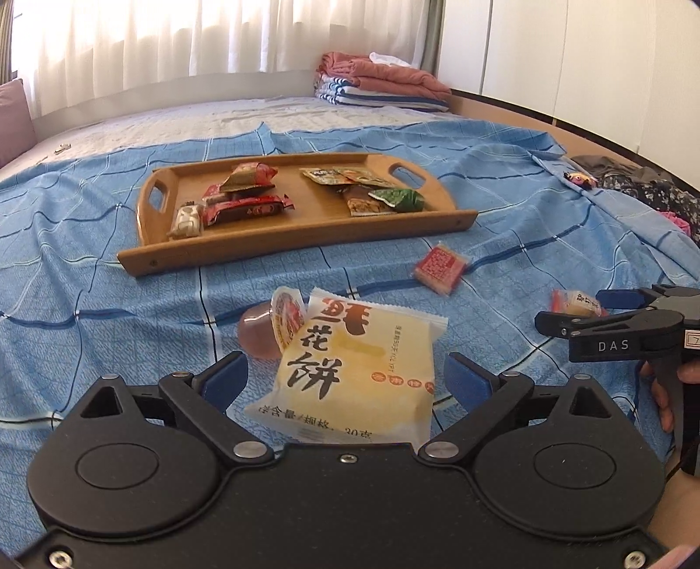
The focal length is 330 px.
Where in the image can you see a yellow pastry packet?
(350, 372)

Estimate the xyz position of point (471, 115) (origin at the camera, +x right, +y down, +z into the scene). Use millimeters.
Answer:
(565, -739, 1305)

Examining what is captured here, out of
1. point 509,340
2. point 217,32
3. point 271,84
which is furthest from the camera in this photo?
point 271,84

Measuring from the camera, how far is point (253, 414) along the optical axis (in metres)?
0.138

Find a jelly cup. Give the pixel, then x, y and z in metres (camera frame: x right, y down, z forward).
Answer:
(263,333), at (-0.049, 0.033, 0.182)

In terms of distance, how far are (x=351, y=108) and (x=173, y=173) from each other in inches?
38.53

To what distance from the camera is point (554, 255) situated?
1.105 ft

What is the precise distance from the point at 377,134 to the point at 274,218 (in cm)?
47.4

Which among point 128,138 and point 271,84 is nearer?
point 128,138

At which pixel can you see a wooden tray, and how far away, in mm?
(298, 232), 283 mm

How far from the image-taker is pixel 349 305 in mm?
200

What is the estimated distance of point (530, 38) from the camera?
2.857 ft

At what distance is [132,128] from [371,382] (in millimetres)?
1167

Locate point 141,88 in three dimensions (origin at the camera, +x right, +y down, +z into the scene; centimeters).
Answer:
(-97.1, -88.0, 111.8)

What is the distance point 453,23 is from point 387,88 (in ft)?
1.917

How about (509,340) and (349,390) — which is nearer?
(349,390)

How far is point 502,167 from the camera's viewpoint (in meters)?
0.628

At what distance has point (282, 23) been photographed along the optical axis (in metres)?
1.190

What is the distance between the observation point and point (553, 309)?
247mm

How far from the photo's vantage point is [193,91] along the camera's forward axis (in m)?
1.245
